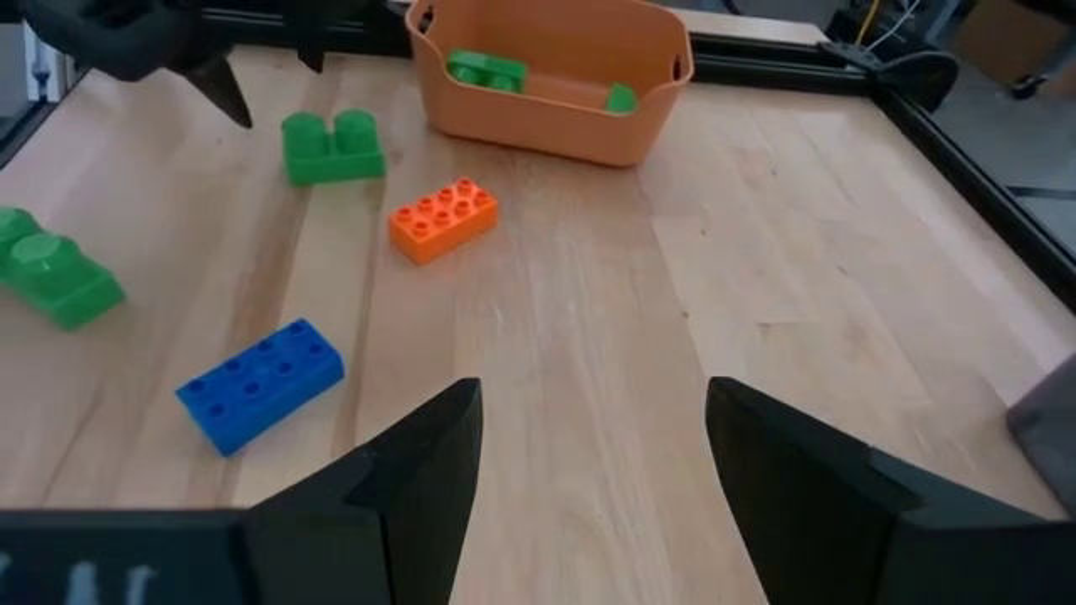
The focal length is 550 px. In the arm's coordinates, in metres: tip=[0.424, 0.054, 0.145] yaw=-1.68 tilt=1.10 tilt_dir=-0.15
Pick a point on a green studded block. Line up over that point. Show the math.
Green studded block: pixel (58, 279)
Spot straight below the gripper: (536, 603)
Error right in the image ≈ -0.233 m
Error up in the image ≈ 0.121 m
Image right, in the arm's axes = (cos(yaw), sin(yaw)) = (cos(-1.68), sin(-1.68)) = (-0.109, -0.994)
Image up, in the arm's axes = (-sin(yaw), cos(yaw)) = (0.994, -0.109)
Move = error right * image right + error up * image up = -0.233 * (-0.109, -0.994) + 0.121 * (0.994, -0.109) = (0.146, 0.218) m
New position = tip + move = (0.424, 0.054) + (0.146, 0.218) = (0.570, 0.272) m
Length of the move = sqrt(0.146^2 + 0.218^2) = 0.262 m
Lined up already (within 0.02 m)? 0.262 >= 0.02, so no
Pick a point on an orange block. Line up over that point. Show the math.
Orange block: pixel (439, 224)
Spot straight below the gripper: (536, 603)
Error right in the image ≈ -0.063 m
Error up in the image ≈ 0.197 m
Image right, in the arm's axes = (cos(yaw), sin(yaw)) = (cos(-1.68), sin(-1.68)) = (-0.109, -0.994)
Image up, in the arm's axes = (-sin(yaw), cos(yaw)) = (0.994, -0.109)
Move = error right * image right + error up * image up = -0.063 * (-0.109, -0.994) + 0.197 * (0.994, -0.109) = (0.203, 0.041) m
New position = tip + move = (0.424, 0.054) + (0.203, 0.041) = (0.627, 0.095) m
Length of the move = sqrt(0.203^2 + 0.041^2) = 0.207 m
Lined up already (within 0.02 m)? 0.207 >= 0.02, so no
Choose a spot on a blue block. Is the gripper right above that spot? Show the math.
Blue block: pixel (241, 397)
Spot straight below the gripper: (536, 603)
Error right in the image ≈ -0.134 m
Error up in the image ≈ 0.071 m
Image right, in the arm's axes = (cos(yaw), sin(yaw)) = (cos(-1.68), sin(-1.68)) = (-0.109, -0.994)
Image up, in the arm's axes = (-sin(yaw), cos(yaw)) = (0.994, -0.109)
Move = error right * image right + error up * image up = -0.134 * (-0.109, -0.994) + 0.071 * (0.994, -0.109) = (0.085, 0.125) m
New position = tip + move = (0.424, 0.054) + (0.085, 0.125) = (0.509, 0.179) m
Length of the move = sqrt(0.085^2 + 0.125^2) = 0.151 m
Lined up (within 0.02 m)? 0.151 >= 0.02, so no
